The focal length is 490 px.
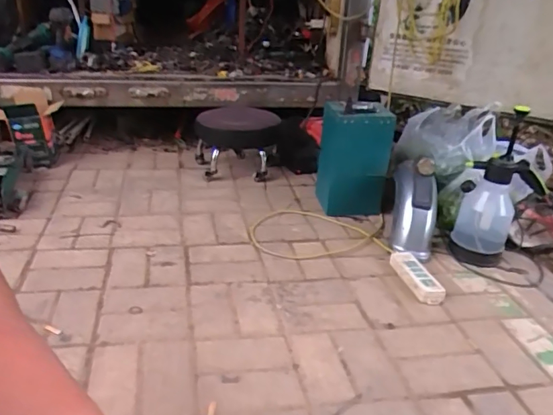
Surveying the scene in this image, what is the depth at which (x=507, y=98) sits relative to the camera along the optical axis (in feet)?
5.19

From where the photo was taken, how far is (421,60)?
1.68 meters

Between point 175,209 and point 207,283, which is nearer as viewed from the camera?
point 207,283

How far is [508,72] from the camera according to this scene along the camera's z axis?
150.7 centimetres

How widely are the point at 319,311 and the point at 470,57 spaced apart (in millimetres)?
978

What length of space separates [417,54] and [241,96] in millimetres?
664

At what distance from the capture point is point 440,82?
1664 millimetres

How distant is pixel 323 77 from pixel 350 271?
947 mm

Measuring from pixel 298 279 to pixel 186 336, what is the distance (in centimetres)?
34.5

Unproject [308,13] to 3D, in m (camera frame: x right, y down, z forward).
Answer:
(0.160, -0.982, 2.473)

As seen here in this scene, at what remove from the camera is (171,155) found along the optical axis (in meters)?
1.95

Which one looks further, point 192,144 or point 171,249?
point 192,144

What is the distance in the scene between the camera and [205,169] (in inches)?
70.73

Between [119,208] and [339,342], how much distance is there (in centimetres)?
85.1

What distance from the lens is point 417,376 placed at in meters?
0.94

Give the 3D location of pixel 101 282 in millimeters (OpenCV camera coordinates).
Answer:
(-424, 181, 1149)

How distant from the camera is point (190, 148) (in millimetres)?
2033

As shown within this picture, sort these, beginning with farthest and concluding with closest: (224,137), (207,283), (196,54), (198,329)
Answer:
(196,54), (224,137), (207,283), (198,329)

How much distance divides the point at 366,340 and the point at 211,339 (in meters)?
0.32

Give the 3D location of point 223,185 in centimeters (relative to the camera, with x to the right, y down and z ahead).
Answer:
(-18.9, -7.7, 170.3)

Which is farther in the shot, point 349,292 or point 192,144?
point 192,144

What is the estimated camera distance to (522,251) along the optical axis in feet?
4.58

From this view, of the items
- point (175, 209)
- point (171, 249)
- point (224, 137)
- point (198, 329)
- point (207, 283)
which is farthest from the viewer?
point (224, 137)
